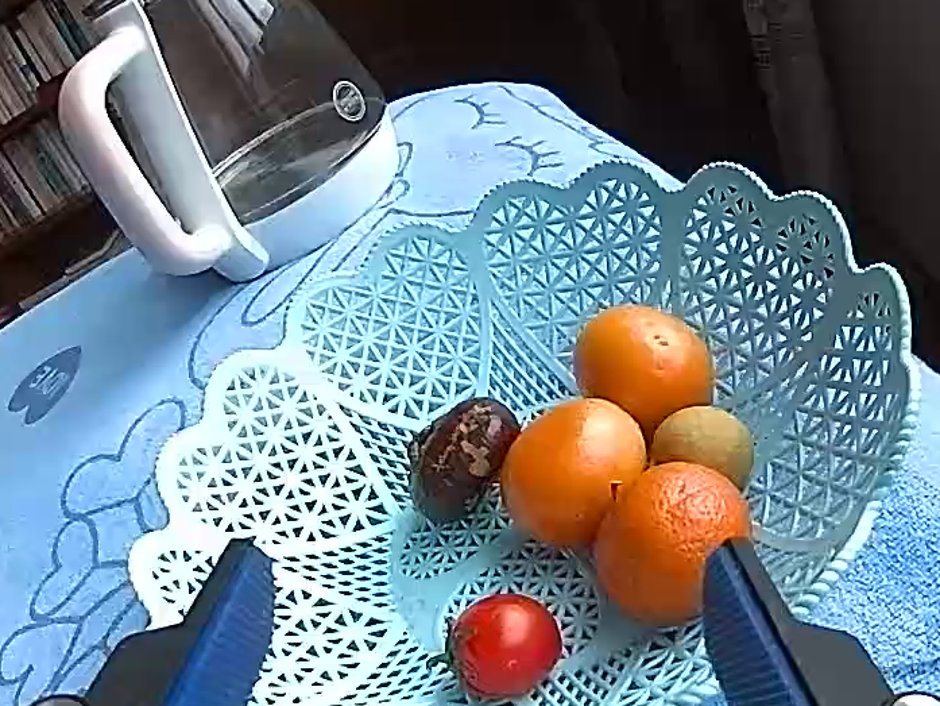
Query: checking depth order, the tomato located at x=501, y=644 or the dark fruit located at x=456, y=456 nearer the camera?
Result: the tomato
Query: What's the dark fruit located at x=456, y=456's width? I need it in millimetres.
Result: around 23 mm
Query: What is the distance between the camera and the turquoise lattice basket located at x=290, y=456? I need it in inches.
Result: around 10.8 in
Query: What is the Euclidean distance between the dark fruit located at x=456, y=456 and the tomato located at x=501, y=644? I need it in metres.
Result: around 0.062 m
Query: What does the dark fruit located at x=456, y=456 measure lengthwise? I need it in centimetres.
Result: around 3.8 cm
